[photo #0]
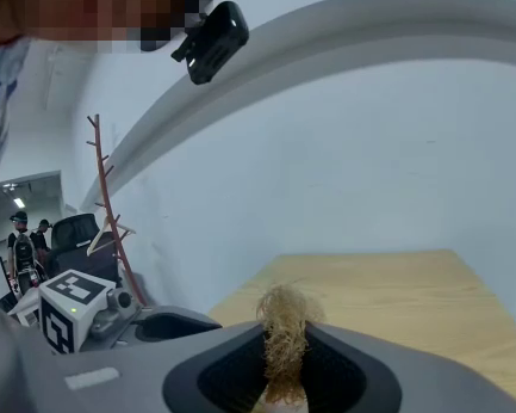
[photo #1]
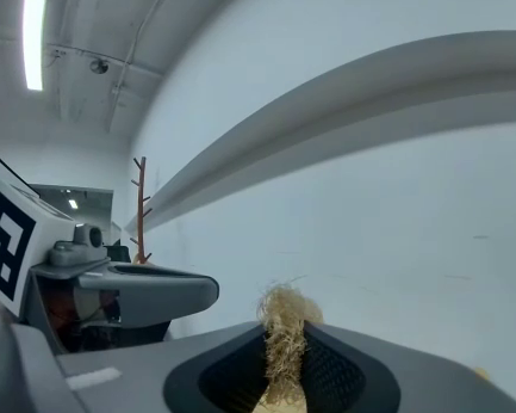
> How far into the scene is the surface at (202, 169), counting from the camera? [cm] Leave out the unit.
91.2
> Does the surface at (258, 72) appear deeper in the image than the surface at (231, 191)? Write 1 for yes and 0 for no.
0
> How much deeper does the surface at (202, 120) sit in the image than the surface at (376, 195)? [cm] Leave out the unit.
37.6
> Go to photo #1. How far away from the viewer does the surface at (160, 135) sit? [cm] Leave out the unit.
128.3
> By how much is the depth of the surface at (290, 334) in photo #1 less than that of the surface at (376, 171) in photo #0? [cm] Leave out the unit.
37.9
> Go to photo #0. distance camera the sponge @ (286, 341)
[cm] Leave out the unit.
7.7
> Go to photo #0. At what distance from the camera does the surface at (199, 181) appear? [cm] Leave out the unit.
84.3
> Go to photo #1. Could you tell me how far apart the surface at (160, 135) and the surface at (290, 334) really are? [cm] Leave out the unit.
154.5
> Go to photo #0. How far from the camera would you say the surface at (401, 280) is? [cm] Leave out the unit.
29.8
